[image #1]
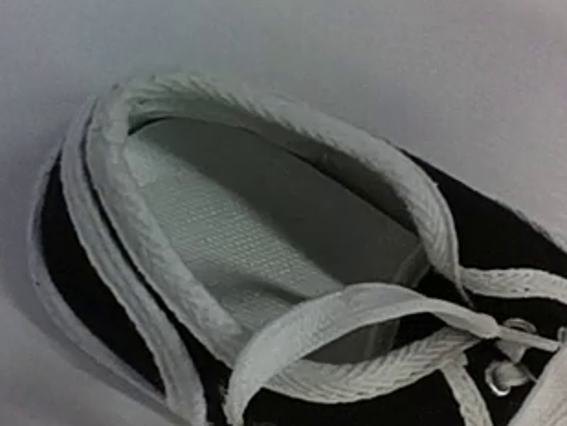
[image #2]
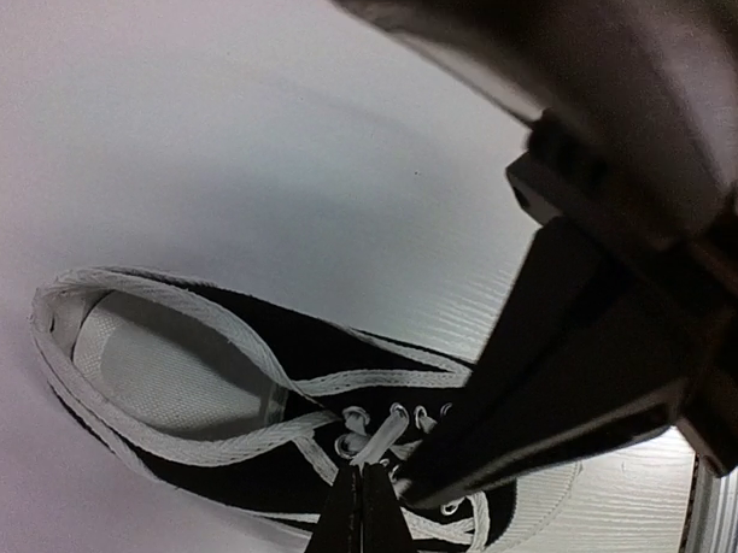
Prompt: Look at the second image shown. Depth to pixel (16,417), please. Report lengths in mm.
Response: 134 mm

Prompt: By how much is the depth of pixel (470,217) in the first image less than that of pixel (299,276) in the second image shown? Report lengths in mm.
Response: 60 mm

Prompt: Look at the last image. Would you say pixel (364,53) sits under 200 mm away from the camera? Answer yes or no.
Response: no

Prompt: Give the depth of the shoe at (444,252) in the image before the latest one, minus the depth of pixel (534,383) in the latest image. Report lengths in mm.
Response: 49 mm

